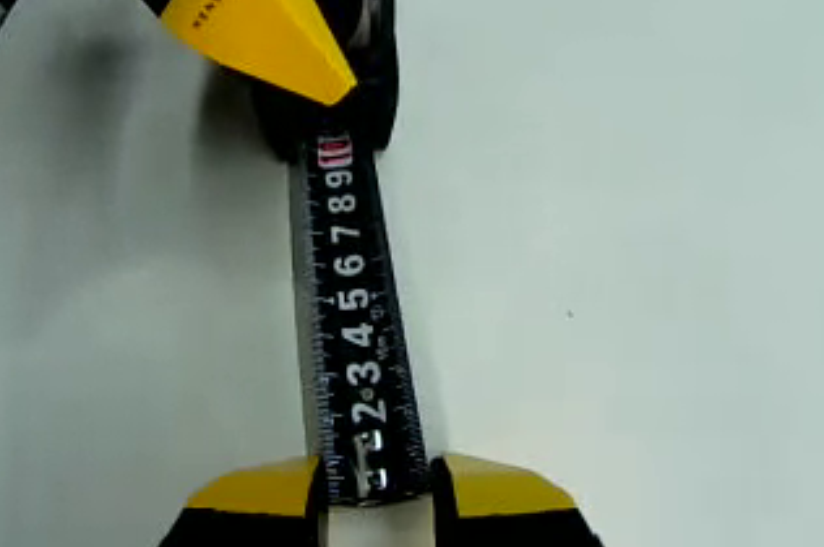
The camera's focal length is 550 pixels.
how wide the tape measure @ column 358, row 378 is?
~1.0 inches.
